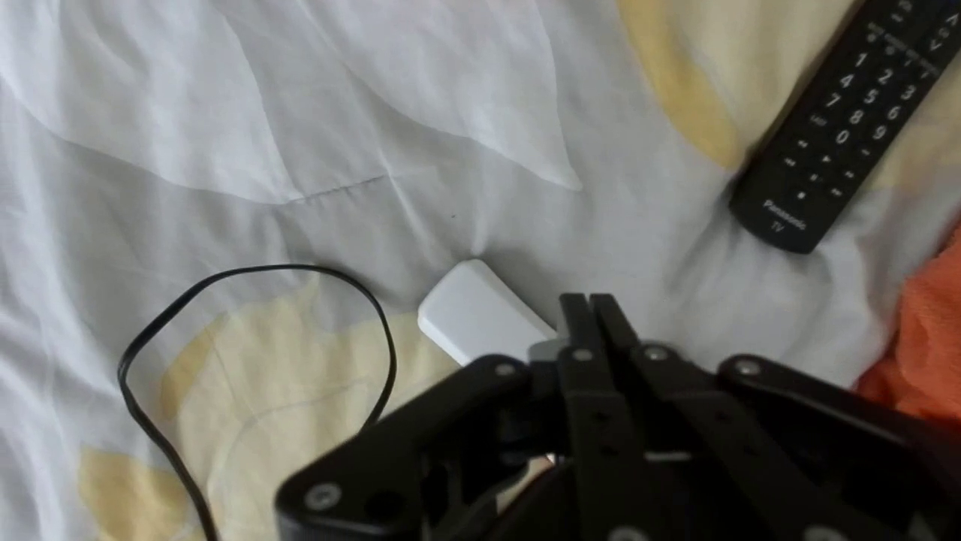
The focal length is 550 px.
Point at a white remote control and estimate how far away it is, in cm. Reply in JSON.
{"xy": [481, 312], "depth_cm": 27.7}
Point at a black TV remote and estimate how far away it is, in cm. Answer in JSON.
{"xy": [834, 136], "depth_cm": 26.4}
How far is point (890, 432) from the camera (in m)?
0.099
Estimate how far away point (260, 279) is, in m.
0.288
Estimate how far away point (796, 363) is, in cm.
30.1
